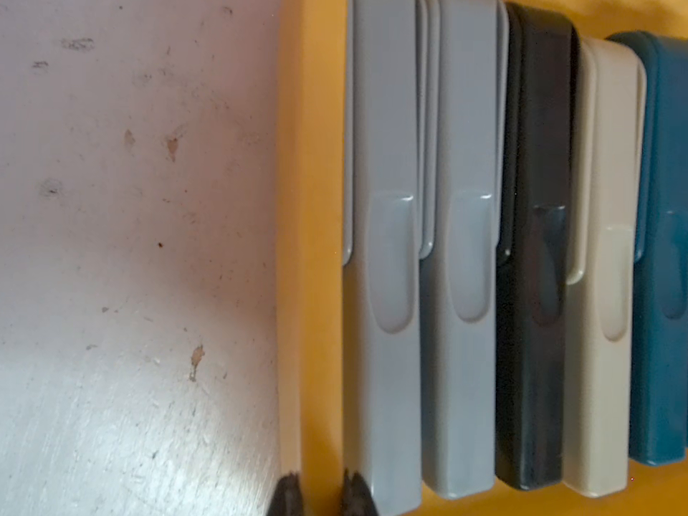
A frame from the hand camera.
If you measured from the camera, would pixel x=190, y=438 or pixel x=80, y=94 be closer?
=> Going with pixel x=80, y=94.
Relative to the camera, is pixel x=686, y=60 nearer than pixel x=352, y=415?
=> no
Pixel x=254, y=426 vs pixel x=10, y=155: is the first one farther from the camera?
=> yes
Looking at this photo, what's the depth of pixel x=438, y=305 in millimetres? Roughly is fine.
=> Pixel x=438, y=305 sits about 143mm away.
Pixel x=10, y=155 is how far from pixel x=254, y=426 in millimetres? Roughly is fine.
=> I get 105mm.
